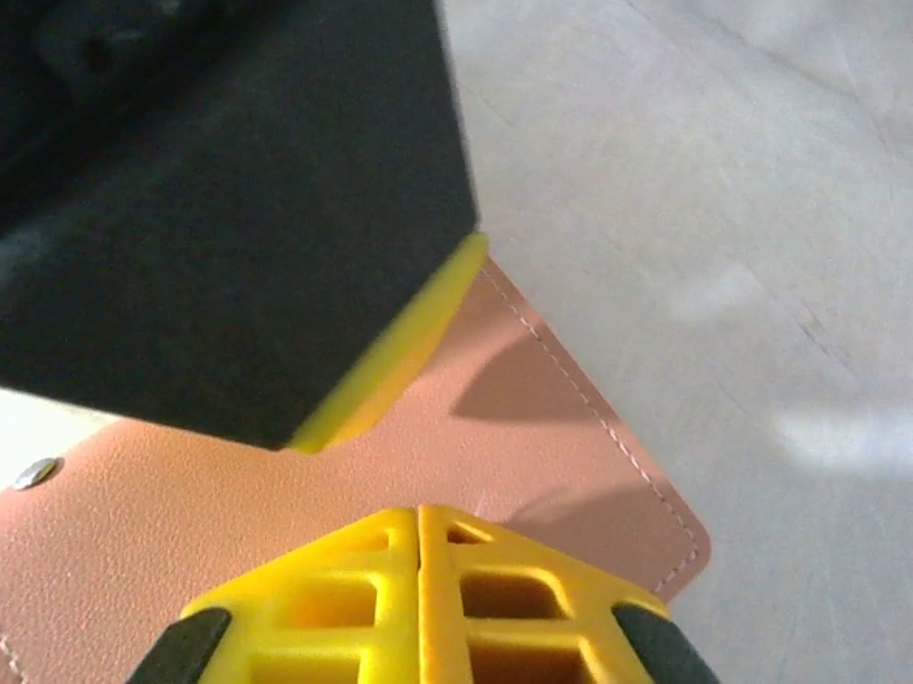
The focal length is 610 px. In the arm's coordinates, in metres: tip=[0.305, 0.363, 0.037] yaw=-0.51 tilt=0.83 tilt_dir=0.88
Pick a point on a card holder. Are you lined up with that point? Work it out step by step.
Card holder: at (137, 514)
Where the gripper would land if lowered vertically: (395, 543)
Gap right in the picture ≈ -0.046 m
Gap up in the picture ≈ 0.005 m
Picture right, in the arm's axes = (cos(yaw), sin(yaw)) = (cos(-0.51), sin(-0.51)) = (0.873, -0.488)
Picture up, in the arm's axes = (-sin(yaw), cos(yaw)) = (0.488, 0.873)
Move = gap right · picture right + gap up · picture up = -0.046 · (0.873, -0.488) + 0.005 · (0.488, 0.873) = (-0.038, 0.027) m
Target = tip + move = (0.305, 0.363) + (-0.038, 0.027) = (0.267, 0.390) m
Length of the move = √((-0.038)² + 0.027²) = 0.047 m
Lined up (within 0.02 m)? 0.047 ≥ 0.02, so no
